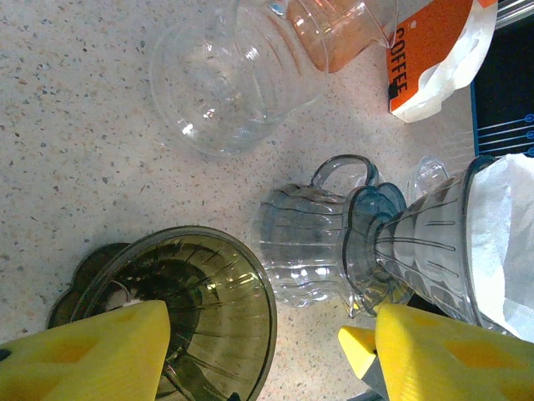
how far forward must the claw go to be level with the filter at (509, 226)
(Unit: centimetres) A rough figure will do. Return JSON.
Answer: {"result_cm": 6}
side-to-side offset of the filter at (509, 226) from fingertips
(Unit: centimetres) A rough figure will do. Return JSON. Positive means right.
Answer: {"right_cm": 10}
